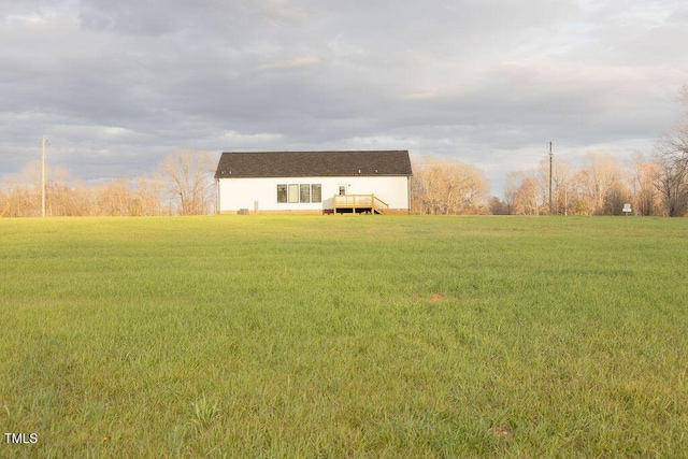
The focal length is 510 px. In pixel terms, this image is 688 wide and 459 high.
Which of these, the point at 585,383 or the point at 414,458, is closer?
the point at 414,458

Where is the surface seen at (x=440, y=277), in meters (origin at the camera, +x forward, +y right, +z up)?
(8.99, 1.68, -0.85)

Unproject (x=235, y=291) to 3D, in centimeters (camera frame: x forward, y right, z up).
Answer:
(791, -166, -96)

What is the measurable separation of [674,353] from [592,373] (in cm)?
112

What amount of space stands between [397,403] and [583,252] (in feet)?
36.8

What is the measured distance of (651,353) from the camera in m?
4.74

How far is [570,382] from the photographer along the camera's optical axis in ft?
13.2

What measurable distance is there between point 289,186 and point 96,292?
3692 centimetres

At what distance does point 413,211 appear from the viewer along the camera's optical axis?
59.5 metres

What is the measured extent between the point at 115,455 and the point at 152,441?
0.71 feet

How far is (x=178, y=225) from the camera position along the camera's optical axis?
2589 centimetres

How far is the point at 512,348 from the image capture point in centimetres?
489

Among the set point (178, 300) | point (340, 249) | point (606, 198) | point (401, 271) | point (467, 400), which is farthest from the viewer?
point (606, 198)

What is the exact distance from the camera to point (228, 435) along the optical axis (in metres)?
3.14

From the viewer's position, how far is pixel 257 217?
34.2 m

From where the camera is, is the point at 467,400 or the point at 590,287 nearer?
the point at 467,400

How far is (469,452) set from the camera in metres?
3.03

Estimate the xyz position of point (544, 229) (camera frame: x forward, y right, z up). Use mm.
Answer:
(22641, 8824, 0)

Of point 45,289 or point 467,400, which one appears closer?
point 467,400

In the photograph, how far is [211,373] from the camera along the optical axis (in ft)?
13.6

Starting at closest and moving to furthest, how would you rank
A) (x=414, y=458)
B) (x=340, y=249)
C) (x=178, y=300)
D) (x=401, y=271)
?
(x=414, y=458), (x=178, y=300), (x=401, y=271), (x=340, y=249)

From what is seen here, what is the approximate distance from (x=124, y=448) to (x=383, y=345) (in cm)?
259

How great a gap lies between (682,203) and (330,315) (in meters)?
52.7
